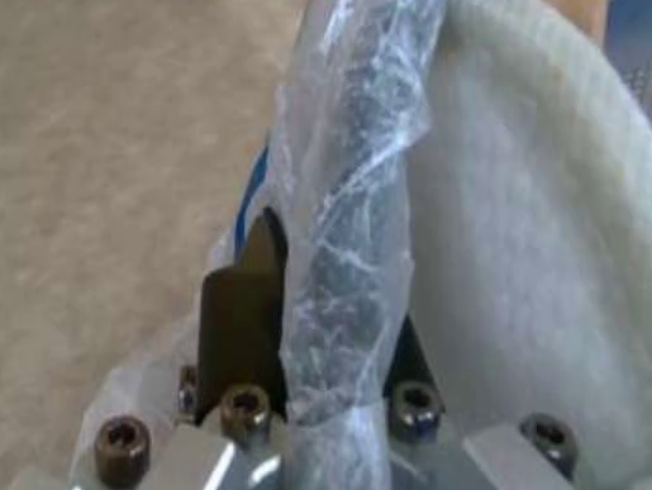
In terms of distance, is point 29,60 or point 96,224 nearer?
point 96,224

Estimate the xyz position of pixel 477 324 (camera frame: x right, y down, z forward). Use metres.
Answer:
(0.028, 0.011, 0.123)

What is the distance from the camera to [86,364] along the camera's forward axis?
34.4cm

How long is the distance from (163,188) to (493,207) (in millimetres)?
326

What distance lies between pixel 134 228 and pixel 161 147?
0.181ft

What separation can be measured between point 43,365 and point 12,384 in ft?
0.062

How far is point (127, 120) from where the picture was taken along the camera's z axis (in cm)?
42.9

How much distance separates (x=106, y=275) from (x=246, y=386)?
296 millimetres

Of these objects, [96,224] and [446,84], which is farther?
[96,224]

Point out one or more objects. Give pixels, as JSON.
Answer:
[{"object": "white slipper", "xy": [575, 222]}]

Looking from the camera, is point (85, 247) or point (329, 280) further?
point (85, 247)

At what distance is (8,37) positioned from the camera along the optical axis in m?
0.430

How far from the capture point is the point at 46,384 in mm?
333

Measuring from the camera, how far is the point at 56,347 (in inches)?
13.54

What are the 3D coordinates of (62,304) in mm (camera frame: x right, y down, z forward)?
(-158, 27, 356)

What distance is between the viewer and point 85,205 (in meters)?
0.390

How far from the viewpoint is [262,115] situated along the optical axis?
464 millimetres

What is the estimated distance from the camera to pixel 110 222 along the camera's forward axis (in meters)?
0.390
